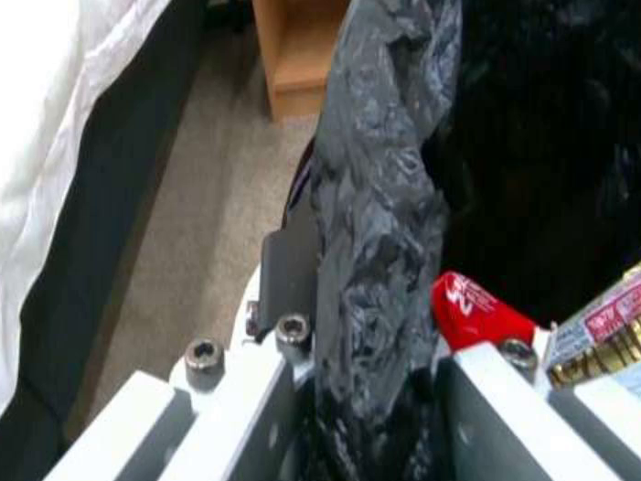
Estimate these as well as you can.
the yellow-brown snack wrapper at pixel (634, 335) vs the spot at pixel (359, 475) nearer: the spot at pixel (359, 475)
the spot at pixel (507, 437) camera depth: 3 inches
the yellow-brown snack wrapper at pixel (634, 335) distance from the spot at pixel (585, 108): 4 inches
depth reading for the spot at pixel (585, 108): 8 inches
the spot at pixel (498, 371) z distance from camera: 3 inches
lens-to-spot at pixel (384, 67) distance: 4 inches
